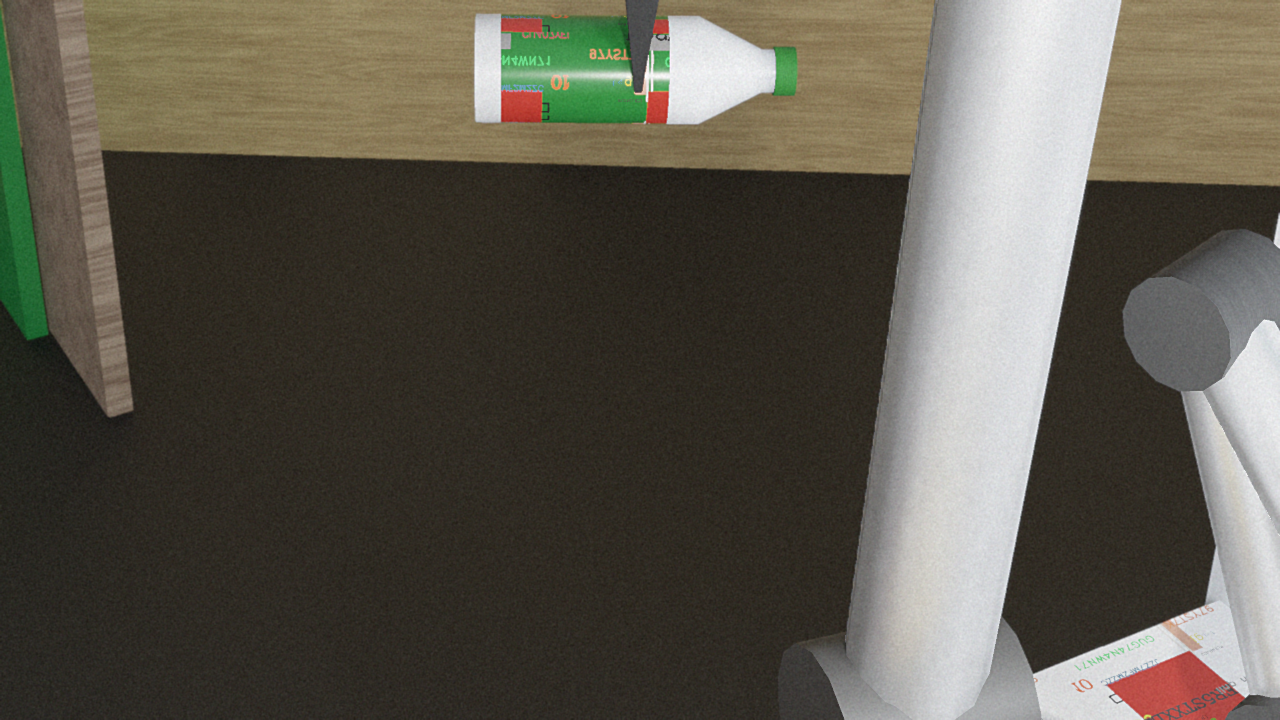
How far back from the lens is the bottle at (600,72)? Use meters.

1.37 meters

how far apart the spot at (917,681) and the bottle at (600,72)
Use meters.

0.44 meters

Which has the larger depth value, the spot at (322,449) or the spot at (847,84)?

the spot at (847,84)

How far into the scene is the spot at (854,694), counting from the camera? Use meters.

1.12 meters

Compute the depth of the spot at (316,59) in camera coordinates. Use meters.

3.96 meters

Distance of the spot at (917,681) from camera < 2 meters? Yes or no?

yes

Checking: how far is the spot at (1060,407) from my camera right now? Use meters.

3.43 meters

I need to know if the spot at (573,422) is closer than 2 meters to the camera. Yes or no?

no

